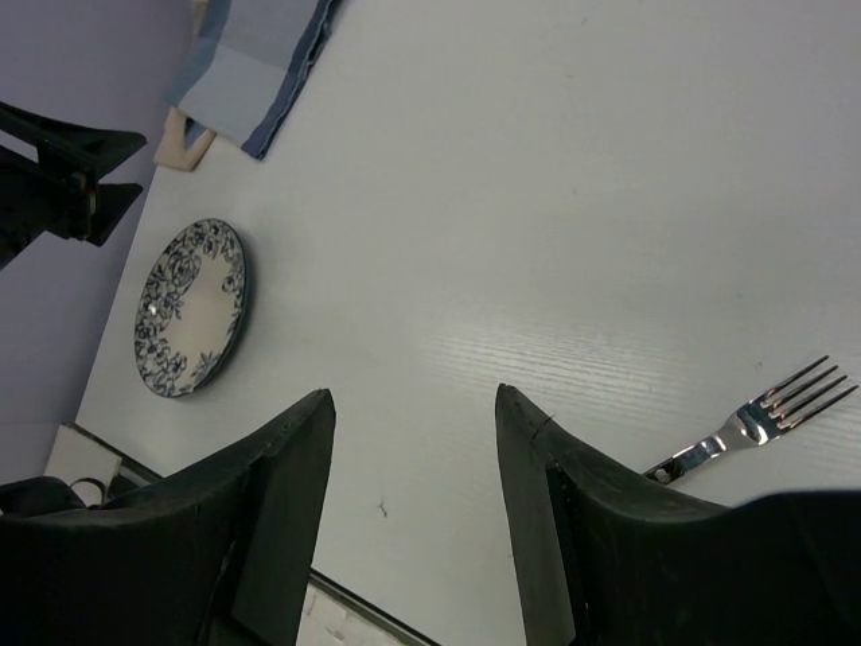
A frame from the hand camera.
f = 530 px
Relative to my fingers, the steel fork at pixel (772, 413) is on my right.
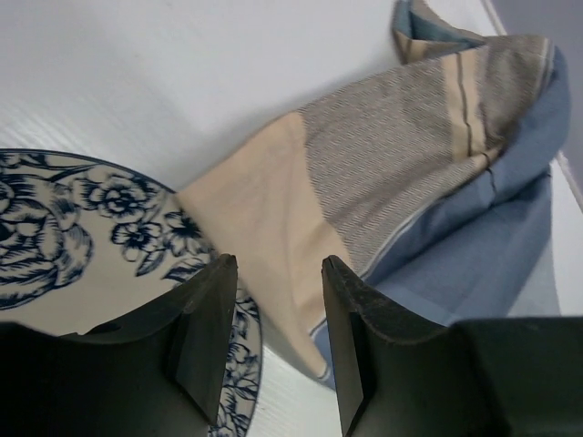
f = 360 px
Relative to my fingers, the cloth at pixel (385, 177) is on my right.
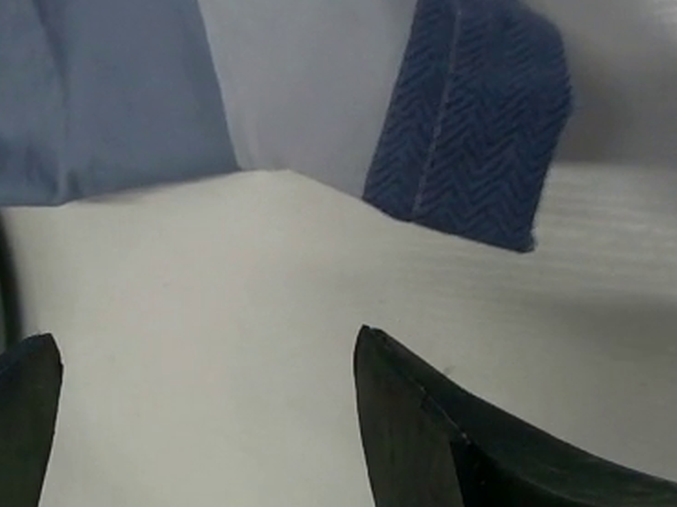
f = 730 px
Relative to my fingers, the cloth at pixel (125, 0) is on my left.
